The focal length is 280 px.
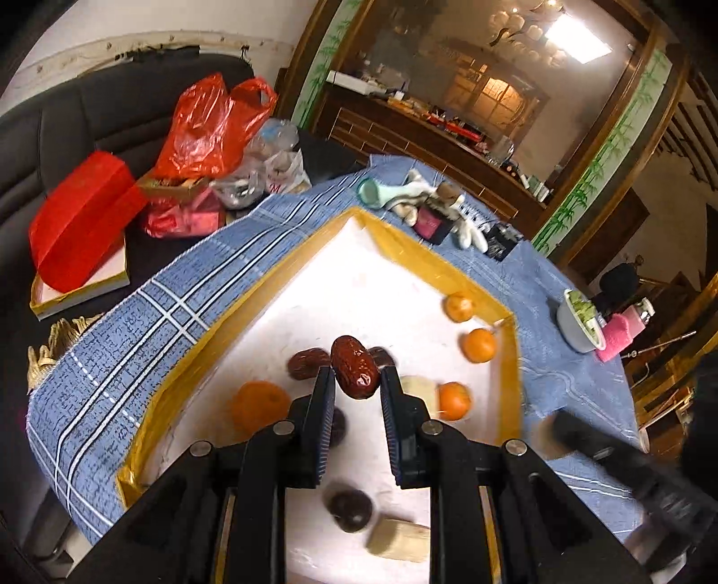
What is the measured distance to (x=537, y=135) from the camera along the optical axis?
959 millimetres

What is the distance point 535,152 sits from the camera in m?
1.015

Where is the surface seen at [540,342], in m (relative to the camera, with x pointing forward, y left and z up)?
(0.358, -0.283, -0.063)

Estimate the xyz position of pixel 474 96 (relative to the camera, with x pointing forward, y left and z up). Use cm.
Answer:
(97.6, -56.4, 100.1)

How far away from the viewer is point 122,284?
445 mm

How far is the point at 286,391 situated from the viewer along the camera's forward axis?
0.173 m

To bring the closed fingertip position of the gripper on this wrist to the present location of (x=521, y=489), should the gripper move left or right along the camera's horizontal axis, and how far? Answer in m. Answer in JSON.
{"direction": "right", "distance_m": 0.040}

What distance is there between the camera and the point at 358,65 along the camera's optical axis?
3.372 ft

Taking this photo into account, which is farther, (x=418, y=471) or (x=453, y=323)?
(x=453, y=323)

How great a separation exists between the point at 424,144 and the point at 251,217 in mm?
1066

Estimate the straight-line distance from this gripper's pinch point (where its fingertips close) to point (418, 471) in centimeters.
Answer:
6.8

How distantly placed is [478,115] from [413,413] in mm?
1454

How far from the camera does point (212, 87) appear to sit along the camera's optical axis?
49.1 centimetres

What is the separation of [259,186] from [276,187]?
4.58 inches

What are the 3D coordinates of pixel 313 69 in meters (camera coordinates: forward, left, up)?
(1.098, 0.247, 1.276)

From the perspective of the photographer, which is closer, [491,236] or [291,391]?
[291,391]

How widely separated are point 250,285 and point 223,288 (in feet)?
0.076

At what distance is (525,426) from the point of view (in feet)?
0.772

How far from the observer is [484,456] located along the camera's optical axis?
6.5cm

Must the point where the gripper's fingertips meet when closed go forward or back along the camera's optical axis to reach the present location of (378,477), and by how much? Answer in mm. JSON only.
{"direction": "forward", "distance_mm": 28}

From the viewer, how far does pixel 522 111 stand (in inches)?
36.07

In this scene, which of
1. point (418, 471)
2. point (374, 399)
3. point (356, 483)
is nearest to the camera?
point (418, 471)

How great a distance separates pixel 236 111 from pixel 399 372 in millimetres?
723

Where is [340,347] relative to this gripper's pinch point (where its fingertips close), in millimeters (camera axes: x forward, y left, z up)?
(10, 9, 12)

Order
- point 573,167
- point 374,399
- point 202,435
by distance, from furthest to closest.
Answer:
point 573,167, point 374,399, point 202,435

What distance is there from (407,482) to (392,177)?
52.9 centimetres

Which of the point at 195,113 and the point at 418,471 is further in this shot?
the point at 195,113
